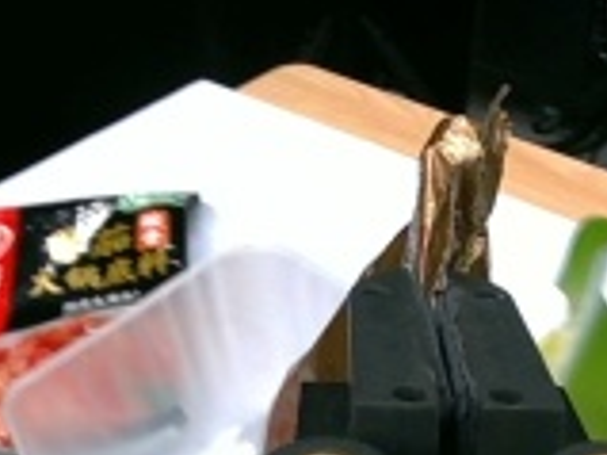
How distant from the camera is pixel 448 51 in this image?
169.8 centimetres

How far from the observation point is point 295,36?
166.6cm

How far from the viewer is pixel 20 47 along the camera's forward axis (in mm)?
1222

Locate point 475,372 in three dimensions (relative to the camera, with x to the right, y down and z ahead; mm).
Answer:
(17, 15, 82)

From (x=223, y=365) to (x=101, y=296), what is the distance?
110 millimetres

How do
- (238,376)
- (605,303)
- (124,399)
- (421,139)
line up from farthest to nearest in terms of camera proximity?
1. (421,139)
2. (238,376)
3. (124,399)
4. (605,303)

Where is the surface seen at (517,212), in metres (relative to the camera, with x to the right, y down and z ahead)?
(0.129, -0.009, 0.497)

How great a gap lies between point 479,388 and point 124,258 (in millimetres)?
400

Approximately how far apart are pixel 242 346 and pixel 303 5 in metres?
1.374

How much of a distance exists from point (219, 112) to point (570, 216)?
0.272m

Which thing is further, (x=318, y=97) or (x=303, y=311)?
(x=318, y=97)

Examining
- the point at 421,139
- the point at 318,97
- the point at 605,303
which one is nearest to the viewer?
the point at 605,303

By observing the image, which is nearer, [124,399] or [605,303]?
[605,303]

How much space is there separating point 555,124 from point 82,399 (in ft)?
5.223

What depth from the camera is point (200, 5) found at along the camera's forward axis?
4.772 ft

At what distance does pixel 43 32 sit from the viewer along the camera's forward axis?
1246mm

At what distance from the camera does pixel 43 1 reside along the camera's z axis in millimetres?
1235

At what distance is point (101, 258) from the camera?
1.527ft

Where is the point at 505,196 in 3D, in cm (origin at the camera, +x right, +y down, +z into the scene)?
(12.5, -1.8, 51.0)

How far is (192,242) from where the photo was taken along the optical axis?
1.674 ft

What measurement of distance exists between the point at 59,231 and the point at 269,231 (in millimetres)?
121

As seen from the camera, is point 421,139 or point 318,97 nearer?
point 421,139

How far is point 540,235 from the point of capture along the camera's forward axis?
1.563 feet
